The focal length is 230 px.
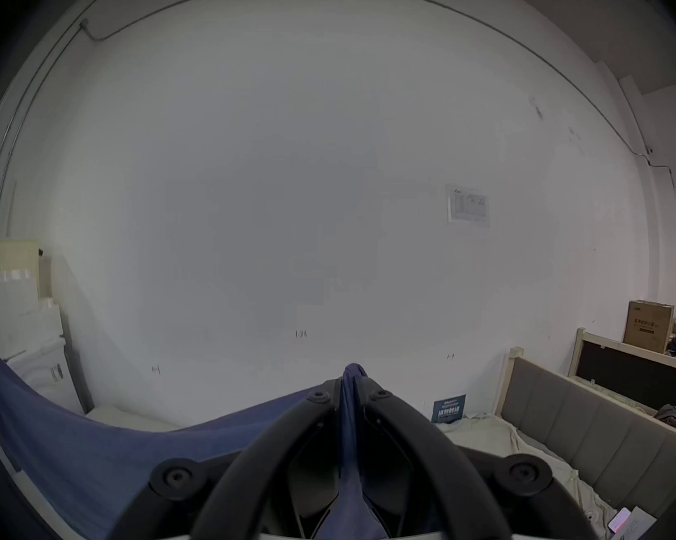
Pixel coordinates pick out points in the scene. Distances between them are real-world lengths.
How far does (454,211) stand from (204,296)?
3.339 feet

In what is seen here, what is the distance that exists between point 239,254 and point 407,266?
0.607m

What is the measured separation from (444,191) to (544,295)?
818 mm

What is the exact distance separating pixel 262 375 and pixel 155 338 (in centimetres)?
47.8

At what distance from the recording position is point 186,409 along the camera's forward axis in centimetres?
75.1

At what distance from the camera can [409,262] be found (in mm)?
846

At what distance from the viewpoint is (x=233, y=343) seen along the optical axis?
778 millimetres

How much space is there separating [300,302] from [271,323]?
0.418ft

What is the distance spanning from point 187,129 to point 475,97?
1.375 meters

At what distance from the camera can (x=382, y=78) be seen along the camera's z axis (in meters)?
0.820

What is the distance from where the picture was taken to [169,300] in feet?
2.452

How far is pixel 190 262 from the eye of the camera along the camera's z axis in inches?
29.71

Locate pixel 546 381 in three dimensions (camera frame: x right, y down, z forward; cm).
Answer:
(81.1, 43.0, 59.9)

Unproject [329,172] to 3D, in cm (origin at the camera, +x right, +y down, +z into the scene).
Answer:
(-3.2, -35.3, 80.6)

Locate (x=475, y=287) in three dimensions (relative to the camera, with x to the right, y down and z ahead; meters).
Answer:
(0.578, 0.070, 0.880)

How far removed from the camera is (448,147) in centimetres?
85.8

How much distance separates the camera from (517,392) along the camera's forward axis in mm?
736

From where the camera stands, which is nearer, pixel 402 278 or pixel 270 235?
pixel 270 235

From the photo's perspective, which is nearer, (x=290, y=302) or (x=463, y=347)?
(x=290, y=302)

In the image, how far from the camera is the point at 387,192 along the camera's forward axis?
32.74 inches
